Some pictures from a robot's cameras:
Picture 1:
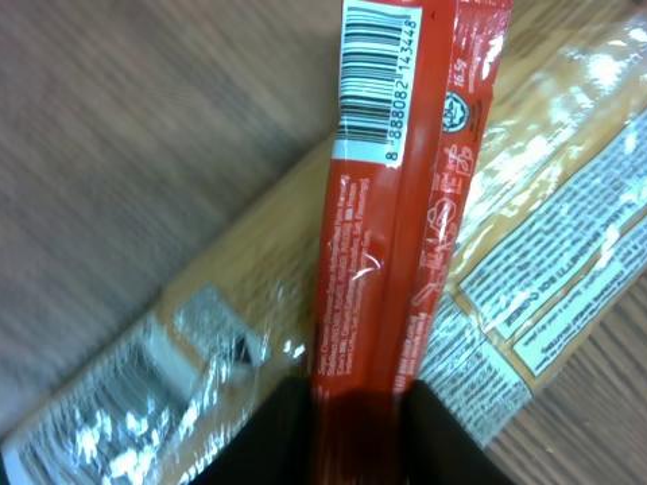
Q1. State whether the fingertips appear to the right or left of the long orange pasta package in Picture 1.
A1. left

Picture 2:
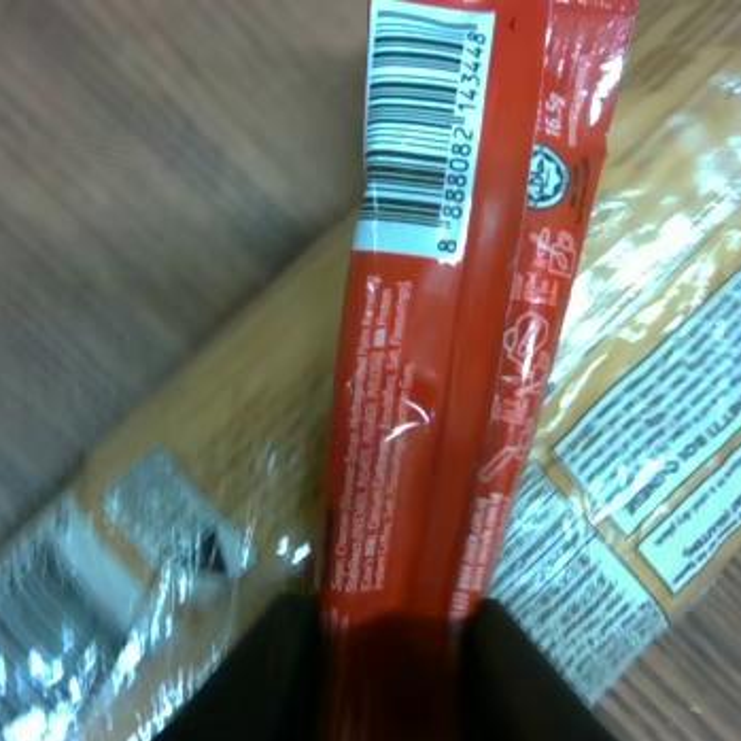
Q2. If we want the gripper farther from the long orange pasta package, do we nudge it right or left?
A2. left

